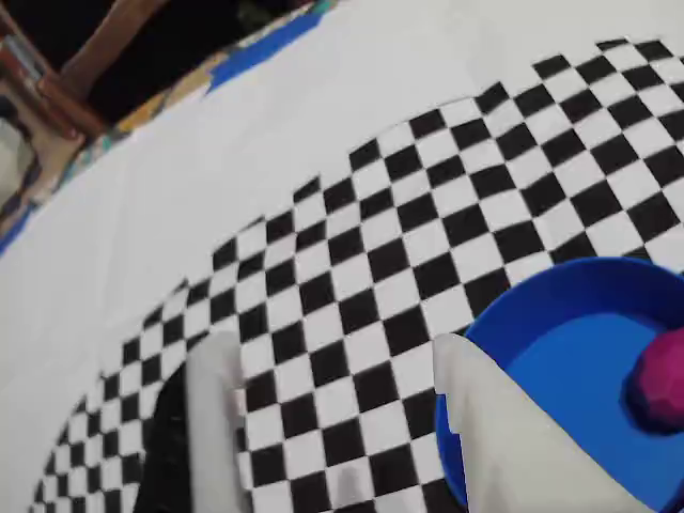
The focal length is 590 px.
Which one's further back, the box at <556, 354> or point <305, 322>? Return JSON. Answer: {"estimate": "point <305, 322>"}
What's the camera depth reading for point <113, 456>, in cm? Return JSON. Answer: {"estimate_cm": 29.7}
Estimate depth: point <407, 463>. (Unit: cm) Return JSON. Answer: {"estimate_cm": 21.8}
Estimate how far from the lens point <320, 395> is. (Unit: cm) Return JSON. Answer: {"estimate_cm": 25.7}
